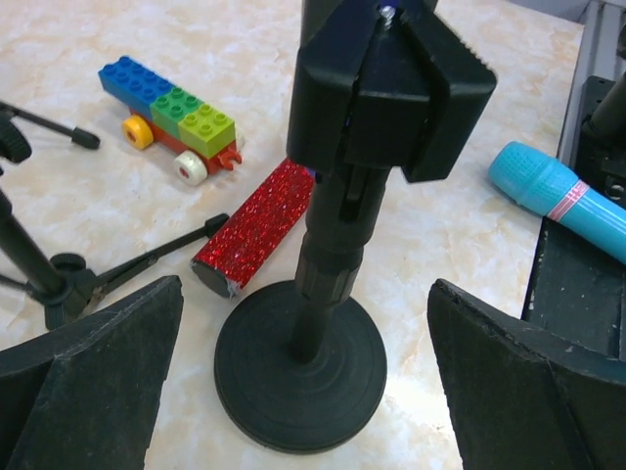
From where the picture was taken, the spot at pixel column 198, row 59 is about 17.7 in away.
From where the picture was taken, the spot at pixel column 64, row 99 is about 15.5 in away.
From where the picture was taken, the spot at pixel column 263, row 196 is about 12.1 in away.
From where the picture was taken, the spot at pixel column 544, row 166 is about 13.5 in away.
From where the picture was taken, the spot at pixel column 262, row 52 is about 18.4 in away.
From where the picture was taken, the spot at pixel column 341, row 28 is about 3.5 in away.
